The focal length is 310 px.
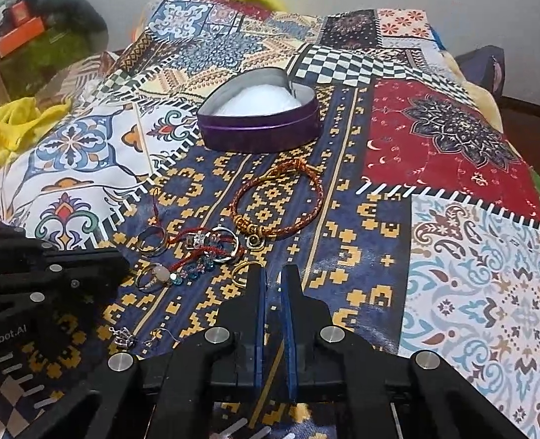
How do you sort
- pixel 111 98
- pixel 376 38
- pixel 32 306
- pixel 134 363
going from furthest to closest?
pixel 376 38, pixel 111 98, pixel 32 306, pixel 134 363

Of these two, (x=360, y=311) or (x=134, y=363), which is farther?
(x=360, y=311)

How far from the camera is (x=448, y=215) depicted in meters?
0.165

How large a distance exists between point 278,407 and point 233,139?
193mm

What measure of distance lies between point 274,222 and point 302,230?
18 millimetres

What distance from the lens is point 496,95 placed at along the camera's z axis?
3.288ft

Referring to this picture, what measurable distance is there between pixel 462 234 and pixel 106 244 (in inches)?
8.65

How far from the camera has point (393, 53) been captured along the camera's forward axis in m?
0.526

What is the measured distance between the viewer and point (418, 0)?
1.019 metres

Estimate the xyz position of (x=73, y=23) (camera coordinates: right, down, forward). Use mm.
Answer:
(-1095, -1063, 1180)

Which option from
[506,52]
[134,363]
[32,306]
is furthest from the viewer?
[506,52]

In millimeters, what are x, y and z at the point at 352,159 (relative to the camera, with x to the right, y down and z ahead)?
(60, -44, 217)

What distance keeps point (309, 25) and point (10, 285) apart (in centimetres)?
80.6

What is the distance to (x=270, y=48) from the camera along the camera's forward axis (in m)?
0.351

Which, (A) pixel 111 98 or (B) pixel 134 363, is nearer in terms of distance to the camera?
(B) pixel 134 363

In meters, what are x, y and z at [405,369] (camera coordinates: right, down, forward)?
(0.034, 0.039, 0.066)

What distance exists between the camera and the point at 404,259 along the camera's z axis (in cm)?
15.1

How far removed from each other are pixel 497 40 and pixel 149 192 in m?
1.713

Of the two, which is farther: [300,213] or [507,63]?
[507,63]

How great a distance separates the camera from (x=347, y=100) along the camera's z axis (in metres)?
0.274

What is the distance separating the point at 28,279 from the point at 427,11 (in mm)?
1607

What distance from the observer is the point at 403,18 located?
1.882 ft

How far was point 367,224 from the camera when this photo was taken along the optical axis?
0.171 meters
